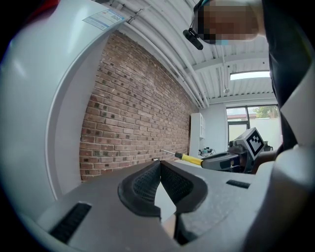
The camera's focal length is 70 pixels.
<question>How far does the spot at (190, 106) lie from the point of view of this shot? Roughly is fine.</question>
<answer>The depth is 219 cm.</answer>
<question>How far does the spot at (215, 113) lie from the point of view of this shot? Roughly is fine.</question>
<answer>The depth is 261 cm.</answer>
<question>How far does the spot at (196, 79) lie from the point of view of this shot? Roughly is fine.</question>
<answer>The depth is 145 cm.</answer>
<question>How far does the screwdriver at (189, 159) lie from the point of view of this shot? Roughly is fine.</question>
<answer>The depth is 20 cm.</answer>
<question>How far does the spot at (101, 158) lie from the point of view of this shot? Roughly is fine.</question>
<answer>The depth is 54 cm.</answer>
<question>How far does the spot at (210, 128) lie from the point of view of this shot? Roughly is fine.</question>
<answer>The depth is 266 cm.</answer>
